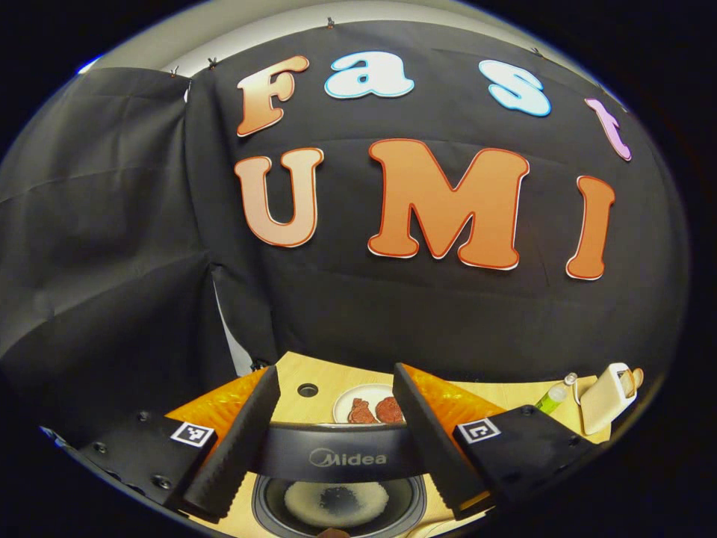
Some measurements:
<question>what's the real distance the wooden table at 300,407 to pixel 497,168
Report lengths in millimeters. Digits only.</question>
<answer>765</answer>
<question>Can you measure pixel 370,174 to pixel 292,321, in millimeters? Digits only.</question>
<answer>561</answer>
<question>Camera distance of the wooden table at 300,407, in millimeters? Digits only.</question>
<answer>479</answer>
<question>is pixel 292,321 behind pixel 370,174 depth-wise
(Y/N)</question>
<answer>Y.</answer>
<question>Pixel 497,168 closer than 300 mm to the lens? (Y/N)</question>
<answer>N.</answer>
